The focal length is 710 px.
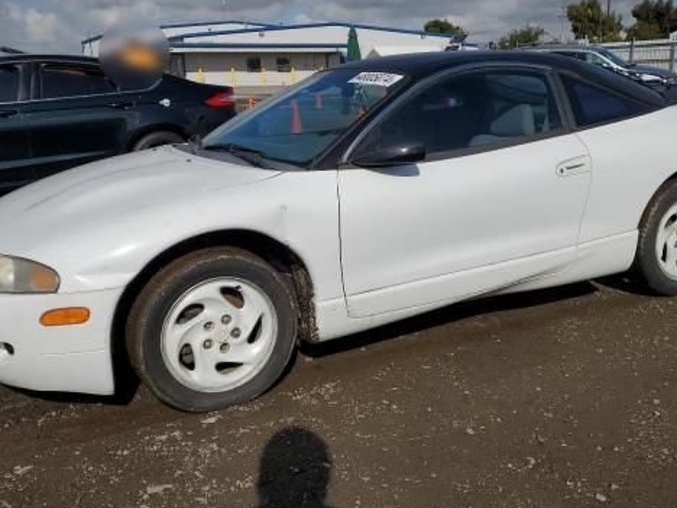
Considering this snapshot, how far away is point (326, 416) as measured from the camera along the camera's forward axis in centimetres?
308

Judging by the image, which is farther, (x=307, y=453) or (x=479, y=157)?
(x=479, y=157)

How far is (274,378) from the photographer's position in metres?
3.21

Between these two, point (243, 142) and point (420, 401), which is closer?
point (420, 401)

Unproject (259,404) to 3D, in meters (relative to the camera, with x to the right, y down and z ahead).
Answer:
(-0.35, 0.68, 3.19)

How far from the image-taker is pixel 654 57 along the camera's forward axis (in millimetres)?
31776

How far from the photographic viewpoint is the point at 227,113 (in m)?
7.83

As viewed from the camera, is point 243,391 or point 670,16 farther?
point 670,16

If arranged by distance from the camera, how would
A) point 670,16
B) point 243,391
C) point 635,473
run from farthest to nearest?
point 670,16 → point 243,391 → point 635,473

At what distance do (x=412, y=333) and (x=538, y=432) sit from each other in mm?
1151

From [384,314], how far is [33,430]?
1618 millimetres

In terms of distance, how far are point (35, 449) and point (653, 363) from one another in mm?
2849

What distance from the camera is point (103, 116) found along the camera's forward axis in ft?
23.9

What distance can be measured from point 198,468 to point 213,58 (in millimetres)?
50919

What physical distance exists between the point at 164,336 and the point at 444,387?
50.9 inches

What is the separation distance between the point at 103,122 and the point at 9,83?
0.94 metres

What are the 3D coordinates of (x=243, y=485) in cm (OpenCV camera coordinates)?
(-35, 85, 261)

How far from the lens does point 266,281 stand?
310 cm

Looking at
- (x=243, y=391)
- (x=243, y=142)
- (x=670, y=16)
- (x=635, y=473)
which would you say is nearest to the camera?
(x=635, y=473)

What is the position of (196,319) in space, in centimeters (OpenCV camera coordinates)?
(-60, 28, 302)

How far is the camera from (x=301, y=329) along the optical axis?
3.32 m

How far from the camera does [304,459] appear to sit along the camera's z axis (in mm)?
2757

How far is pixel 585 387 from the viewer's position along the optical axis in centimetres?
324
